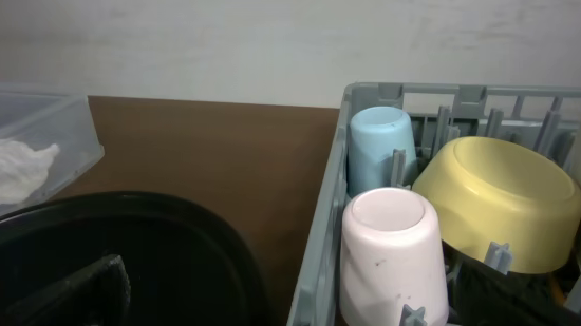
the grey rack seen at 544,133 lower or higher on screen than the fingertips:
Higher
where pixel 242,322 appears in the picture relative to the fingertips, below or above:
Below
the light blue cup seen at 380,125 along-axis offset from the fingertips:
228 millimeters
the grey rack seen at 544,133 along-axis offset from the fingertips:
281 millimeters
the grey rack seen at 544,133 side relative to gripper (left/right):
Right
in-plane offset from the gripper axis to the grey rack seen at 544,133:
Right 281 millimeters; down 70 millimeters
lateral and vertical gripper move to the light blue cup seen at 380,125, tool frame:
Right 83 millimeters; down 41 millimeters
